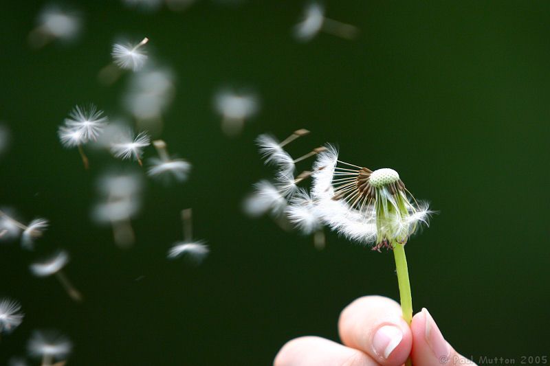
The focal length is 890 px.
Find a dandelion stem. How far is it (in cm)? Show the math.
Location: (403, 285)
Endpoints: (397, 242), (412, 364)
Size in pixels = √((412 − 397)² + (364 − 242)²) = 123 px
True size ≈ 3.1 cm
Depth = focal length × true size ÷ size in pixels = 890 × 3.1 ÷ 123 = 22.4 cm
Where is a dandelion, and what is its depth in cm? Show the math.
Location: (370, 210)
Endpoints: (323, 152), (411, 318)
Size in pixels = √((411 − 323)² + (318 − 152)²) = 188 px
True size ≈ 5.0 cm
Depth = focal length × true size ÷ size in pixels = 890 × 5.0 ÷ 188 = 23.7 cm
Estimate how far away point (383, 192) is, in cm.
22.7
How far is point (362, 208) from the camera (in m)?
0.24
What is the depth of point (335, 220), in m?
0.24
